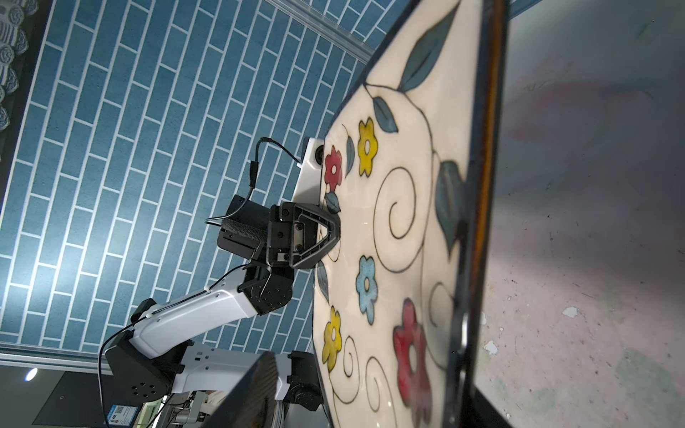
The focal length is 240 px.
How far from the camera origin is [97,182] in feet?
1.958

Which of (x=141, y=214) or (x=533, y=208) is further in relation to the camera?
(x=141, y=214)

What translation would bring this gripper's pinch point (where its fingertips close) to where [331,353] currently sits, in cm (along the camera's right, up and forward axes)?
(-1.2, -4.4, 9.4)

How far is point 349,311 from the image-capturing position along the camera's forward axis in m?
0.166

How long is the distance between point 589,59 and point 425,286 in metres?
0.398

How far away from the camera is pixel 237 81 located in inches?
25.52

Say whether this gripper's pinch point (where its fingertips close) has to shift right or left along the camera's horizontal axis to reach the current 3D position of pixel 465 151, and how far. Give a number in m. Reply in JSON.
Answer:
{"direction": "right", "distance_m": 0.031}

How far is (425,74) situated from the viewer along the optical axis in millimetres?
82

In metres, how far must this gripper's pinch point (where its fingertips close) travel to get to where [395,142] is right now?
0.090

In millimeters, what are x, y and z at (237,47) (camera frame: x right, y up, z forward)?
(-293, 436, 635)

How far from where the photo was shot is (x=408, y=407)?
0.309 ft

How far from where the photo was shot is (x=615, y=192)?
0.236 m

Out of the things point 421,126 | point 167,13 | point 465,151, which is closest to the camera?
point 465,151

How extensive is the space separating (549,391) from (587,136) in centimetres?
26.0

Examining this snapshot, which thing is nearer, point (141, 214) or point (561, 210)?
point (561, 210)

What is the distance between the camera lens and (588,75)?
0.950 ft

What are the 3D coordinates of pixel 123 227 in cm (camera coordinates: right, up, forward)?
(-58.9, -0.7, 63.0)

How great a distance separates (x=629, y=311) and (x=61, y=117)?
101.2 cm

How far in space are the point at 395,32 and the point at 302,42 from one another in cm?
71.5

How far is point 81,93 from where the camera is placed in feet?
1.835

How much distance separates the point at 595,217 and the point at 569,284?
6.9 cm

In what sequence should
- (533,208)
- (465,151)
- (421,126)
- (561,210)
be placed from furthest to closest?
(533,208) > (561,210) > (421,126) > (465,151)

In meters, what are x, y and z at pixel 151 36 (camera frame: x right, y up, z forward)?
(-0.472, 0.422, 0.579)

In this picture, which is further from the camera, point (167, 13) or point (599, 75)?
point (167, 13)

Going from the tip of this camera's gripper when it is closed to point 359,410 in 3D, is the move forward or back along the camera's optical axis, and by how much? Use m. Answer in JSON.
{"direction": "forward", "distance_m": 0.044}

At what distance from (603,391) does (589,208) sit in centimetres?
16.0

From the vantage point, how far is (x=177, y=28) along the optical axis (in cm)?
59.1
